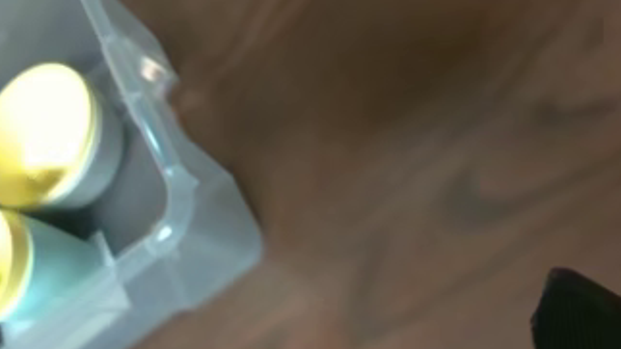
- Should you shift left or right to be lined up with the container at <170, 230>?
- From what I can see, left.
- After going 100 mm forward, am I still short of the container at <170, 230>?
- Yes
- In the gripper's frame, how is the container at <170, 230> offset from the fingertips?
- You'd move 30 mm left, 125 mm down and 184 mm forward.
